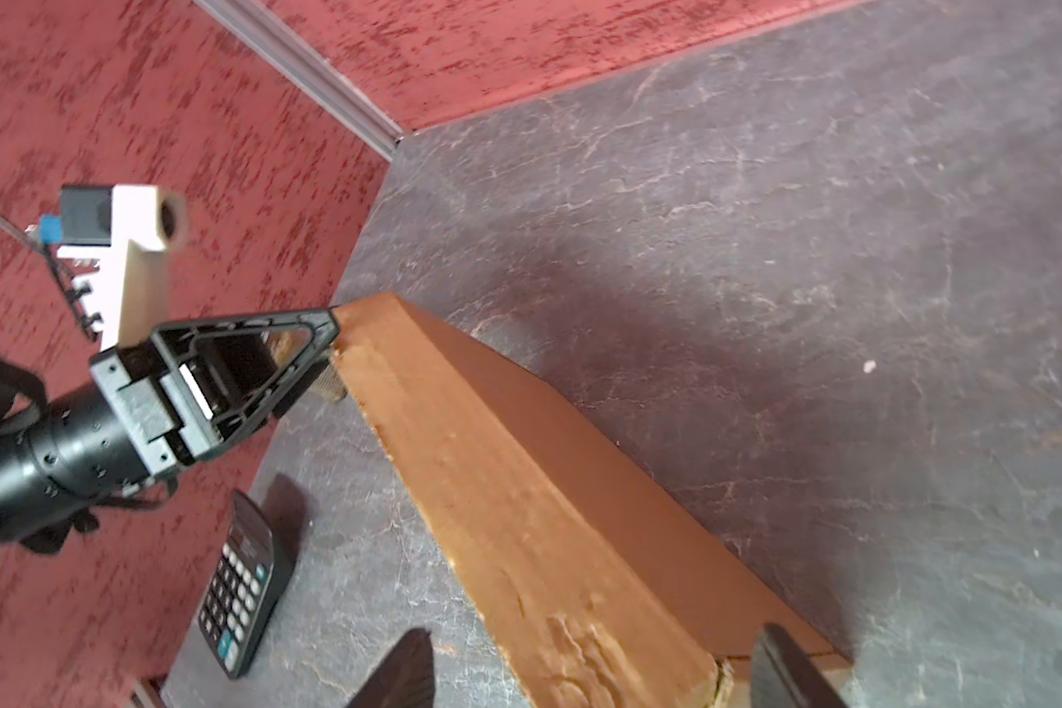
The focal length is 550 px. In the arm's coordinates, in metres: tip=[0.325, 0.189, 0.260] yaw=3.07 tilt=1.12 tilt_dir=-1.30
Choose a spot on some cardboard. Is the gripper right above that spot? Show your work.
Cardboard: pixel (624, 610)
Going straight down, the gripper lands at: (867, 682)
Offset right in the picture ≈ -0.033 m
Offset up in the picture ≈ 0.017 m
Picture right, in the arm's axes = (cos(yaw), sin(yaw)) = (cos(3.07), sin(3.07)) = (-0.997, 0.072)
Picture up, in the arm's axes = (-sin(yaw), cos(yaw)) = (-0.072, -0.997)
Move = offset right · picture right + offset up · picture up = -0.033 · (-0.997, 0.072) + 0.017 · (-0.072, -0.997) = (0.032, -0.019) m
Goal = tip + move = (0.325, 0.189) + (0.032, -0.019) = (0.357, 0.170) m
Length of the move = √(0.032² + (-0.019)²) = 0.037 m
Lined up (within 0.02 m)? 0.037 ≥ 0.02, so no
